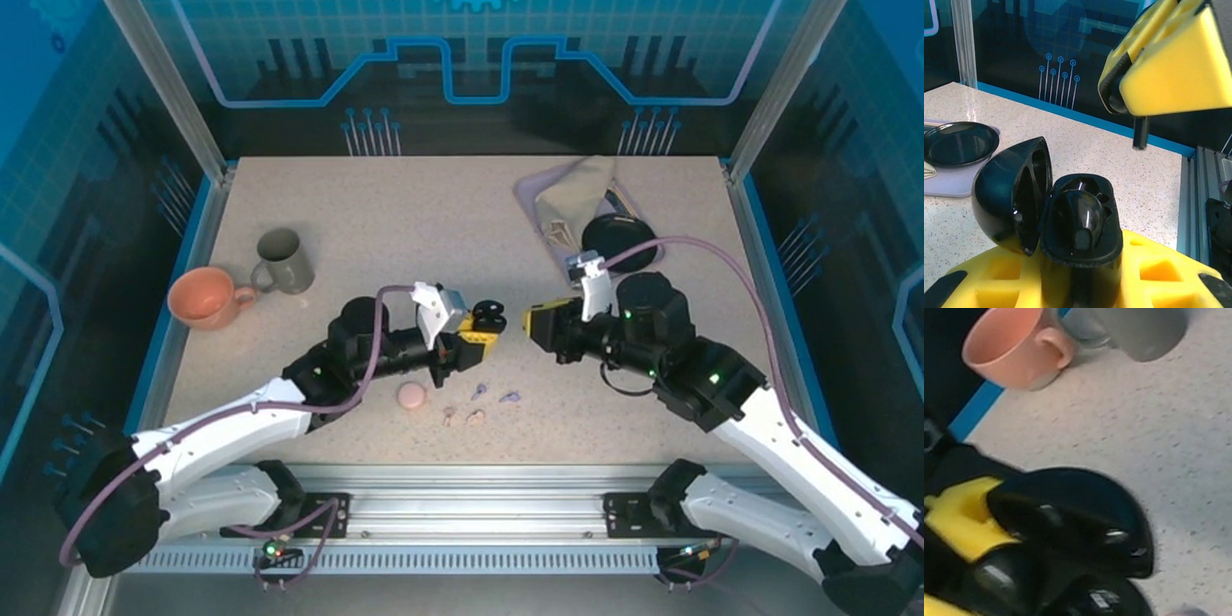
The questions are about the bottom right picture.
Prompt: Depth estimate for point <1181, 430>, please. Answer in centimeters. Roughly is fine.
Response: 53 cm.

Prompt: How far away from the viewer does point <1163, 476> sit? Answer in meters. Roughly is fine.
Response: 0.51 m.

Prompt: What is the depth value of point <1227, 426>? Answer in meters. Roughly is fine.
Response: 0.50 m.

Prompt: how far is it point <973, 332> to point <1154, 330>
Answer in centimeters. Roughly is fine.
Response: 25 cm.

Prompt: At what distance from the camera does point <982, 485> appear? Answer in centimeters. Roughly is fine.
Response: 17 cm.

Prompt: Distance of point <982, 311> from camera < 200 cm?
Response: Yes.

